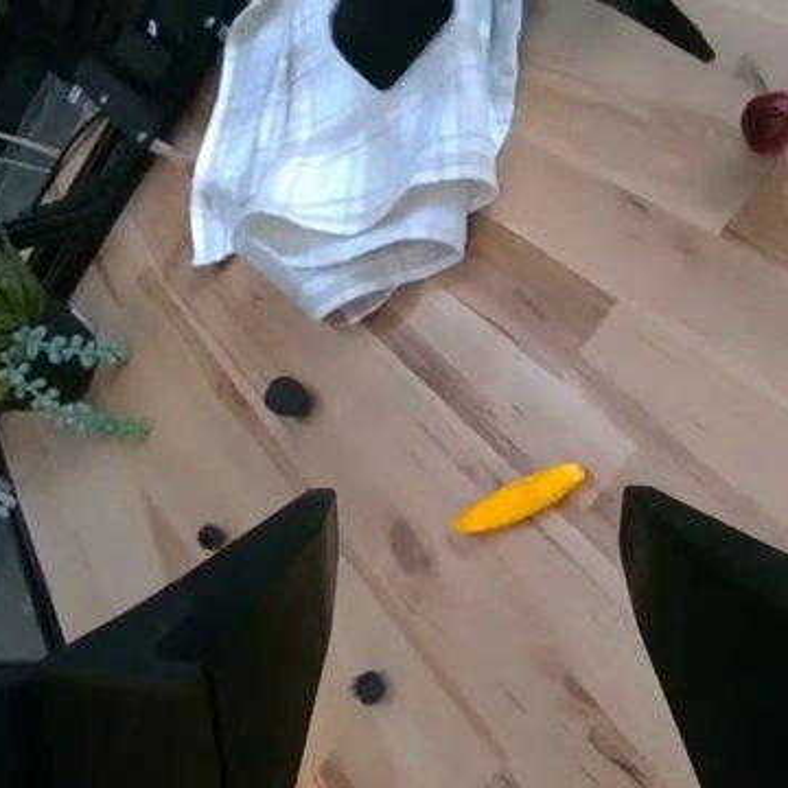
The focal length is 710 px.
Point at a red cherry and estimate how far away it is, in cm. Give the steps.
Location: (769, 112)
Edges: (758, 96), (783, 147)
Size in the image = √((783 - 758)² + (147 - 96)²) = 57 px
True size ≈ 2.2 cm
Distance from the camera = focal length × true size / size in the image = 710 × 2.2 / 57 = 27.4 cm
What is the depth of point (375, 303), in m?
0.396
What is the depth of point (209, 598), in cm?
7.0
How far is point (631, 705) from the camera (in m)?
0.268
